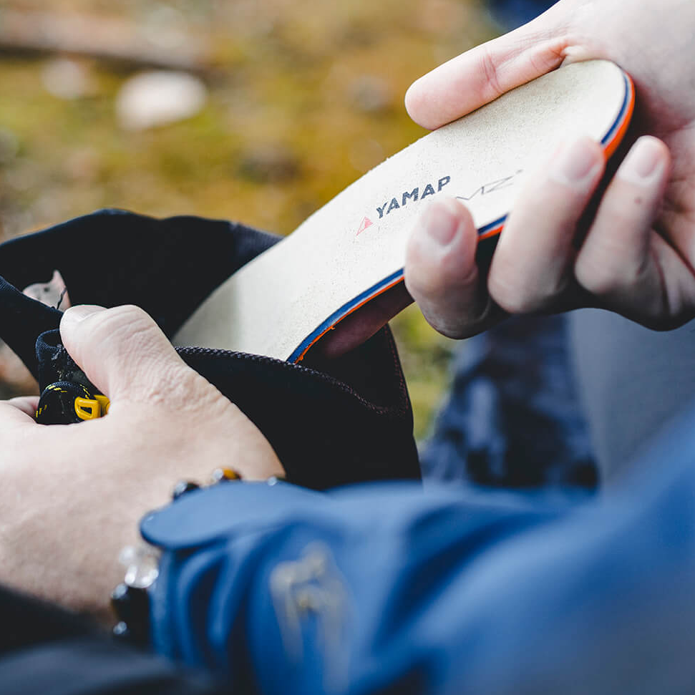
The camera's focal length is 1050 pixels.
Query: How far from the camera would you say the shoe insole at (395, 205) is? Use a full sentence.
Result: Relative to the camera, the shoe insole at (395, 205) sits at a depth of 0.350 m.
Query: How much is the distance from the shoe insole at (395, 205) to the spot at pixel (349, 299)? Use a full sentence.
Result: A straight line from the shoe insole at (395, 205) to the spot at pixel (349, 299) would be 0.039 m long.
Query: Of the two, the spot at pixel (46, 517) and the spot at pixel (349, 299), which is closest to the camera? Use a full sentence.
Result: From the camera's viewpoint, the closer of the spot at pixel (46, 517) and the spot at pixel (349, 299) is the spot at pixel (46, 517).
Query: Report the depth value at the spot at pixel (119, 443). Use a full sentence.
Result: The picture puts the spot at pixel (119, 443) at a depth of 0.252 m.
Query: Compute the depth of the spot at pixel (577, 17) in camera coordinates. Use a full sentence.
Result: In camera coordinates, the spot at pixel (577, 17) has a depth of 0.338 m.
